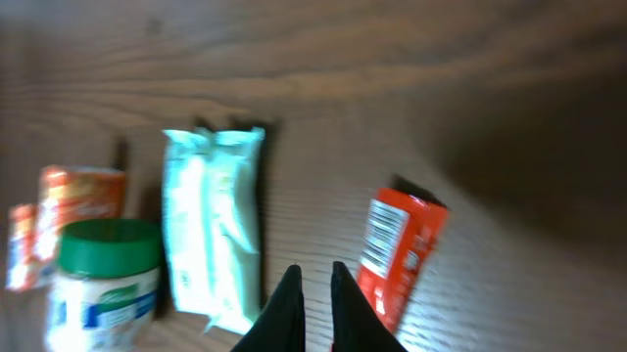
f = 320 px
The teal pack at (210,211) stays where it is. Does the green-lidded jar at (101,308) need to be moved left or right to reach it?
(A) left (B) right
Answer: B
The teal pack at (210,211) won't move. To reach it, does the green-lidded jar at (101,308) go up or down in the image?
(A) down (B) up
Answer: B
